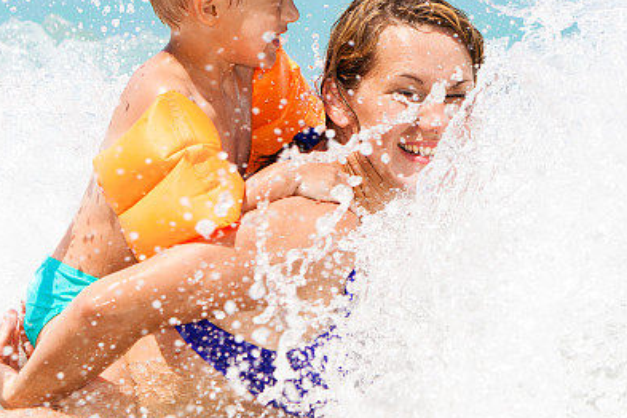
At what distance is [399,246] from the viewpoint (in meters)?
7.01

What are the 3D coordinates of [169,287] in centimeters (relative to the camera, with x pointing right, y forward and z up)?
(-43, 654, -24)

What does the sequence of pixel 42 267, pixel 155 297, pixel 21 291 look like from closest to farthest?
1. pixel 155 297
2. pixel 42 267
3. pixel 21 291

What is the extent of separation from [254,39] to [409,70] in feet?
1.73

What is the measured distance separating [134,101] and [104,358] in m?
0.83

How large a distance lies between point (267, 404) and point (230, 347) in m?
0.26

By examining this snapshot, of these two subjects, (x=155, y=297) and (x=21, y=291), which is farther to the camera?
(x=21, y=291)

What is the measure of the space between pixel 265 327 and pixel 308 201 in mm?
450

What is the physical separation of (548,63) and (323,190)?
41.1 inches

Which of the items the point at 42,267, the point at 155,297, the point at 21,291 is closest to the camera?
the point at 155,297

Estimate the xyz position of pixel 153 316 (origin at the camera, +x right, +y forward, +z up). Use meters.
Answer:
(-0.49, 6.69, -0.33)

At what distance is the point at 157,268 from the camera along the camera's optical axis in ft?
21.4

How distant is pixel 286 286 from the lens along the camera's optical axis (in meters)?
6.86

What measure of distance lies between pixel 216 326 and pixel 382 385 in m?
0.75

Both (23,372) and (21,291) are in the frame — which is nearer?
(23,372)

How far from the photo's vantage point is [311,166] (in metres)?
7.29

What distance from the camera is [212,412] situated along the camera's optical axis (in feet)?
24.4

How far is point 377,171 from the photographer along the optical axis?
730cm

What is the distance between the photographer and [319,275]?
6952mm

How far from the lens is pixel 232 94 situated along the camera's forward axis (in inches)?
301

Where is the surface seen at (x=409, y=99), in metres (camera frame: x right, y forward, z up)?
(0.32, 7.16, 0.36)

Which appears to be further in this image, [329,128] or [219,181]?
[329,128]

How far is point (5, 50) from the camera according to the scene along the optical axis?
14906 mm
